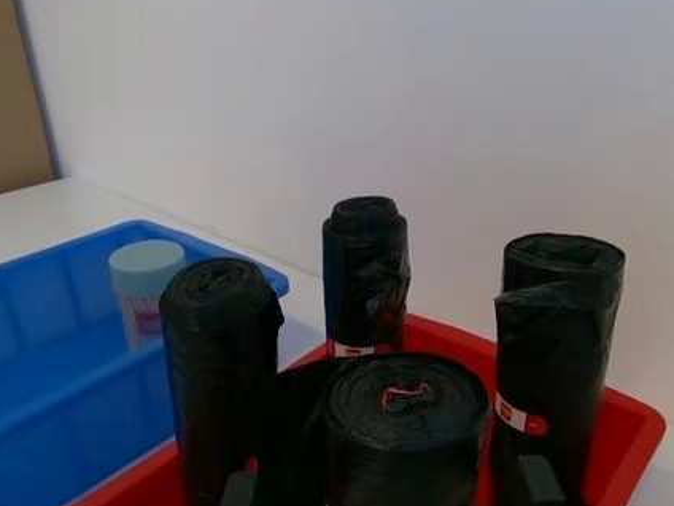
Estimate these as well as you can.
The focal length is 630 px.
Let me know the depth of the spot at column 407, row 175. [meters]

0.470 m

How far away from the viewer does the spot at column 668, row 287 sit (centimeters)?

36.4 cm

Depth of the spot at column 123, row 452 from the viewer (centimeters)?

36.1 cm

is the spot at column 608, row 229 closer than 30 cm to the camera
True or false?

False

